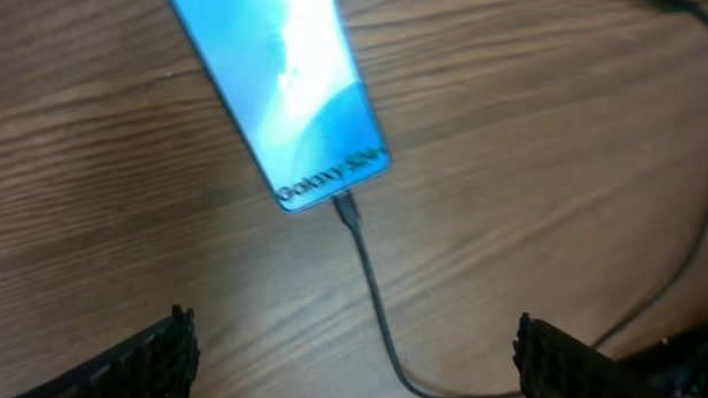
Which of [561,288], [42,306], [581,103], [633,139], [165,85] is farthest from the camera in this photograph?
[561,288]

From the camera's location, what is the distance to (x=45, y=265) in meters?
0.215

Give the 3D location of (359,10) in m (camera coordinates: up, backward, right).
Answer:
(0.105, -0.209, 0.003)

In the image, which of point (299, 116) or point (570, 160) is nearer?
point (299, 116)

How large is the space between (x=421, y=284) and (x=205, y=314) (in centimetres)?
15.2

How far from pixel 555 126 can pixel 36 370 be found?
37.7 cm

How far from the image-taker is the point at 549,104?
257 mm

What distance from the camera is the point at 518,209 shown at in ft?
0.920

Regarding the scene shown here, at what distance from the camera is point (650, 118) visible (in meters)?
0.283

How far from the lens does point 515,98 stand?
0.819 ft

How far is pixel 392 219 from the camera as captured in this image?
0.257 meters

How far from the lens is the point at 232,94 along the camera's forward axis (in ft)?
0.659

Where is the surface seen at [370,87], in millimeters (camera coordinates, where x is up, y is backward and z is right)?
(66, -224, 10)

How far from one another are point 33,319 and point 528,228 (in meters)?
0.336

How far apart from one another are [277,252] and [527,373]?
0.596 feet

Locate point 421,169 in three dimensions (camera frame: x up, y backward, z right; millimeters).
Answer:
(20, -250, 45)

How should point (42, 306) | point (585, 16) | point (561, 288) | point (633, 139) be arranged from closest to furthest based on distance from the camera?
1. point (42, 306)
2. point (585, 16)
3. point (633, 139)
4. point (561, 288)

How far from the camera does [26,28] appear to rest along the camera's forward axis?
0.585ft

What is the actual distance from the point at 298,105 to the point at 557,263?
9.72 inches

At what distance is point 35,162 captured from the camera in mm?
197

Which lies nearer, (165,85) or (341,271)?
(165,85)

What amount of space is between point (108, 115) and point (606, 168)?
338 mm

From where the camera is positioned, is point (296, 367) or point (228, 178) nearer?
point (228, 178)
